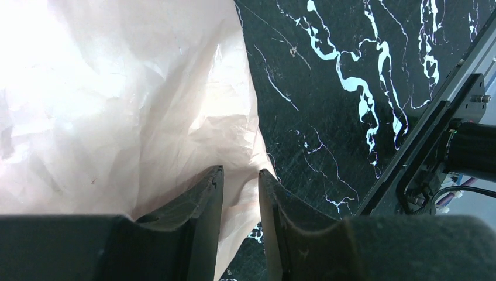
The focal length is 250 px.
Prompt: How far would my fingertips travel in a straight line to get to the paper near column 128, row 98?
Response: 7.2 centimetres

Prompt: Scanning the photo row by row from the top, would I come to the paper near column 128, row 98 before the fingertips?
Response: yes

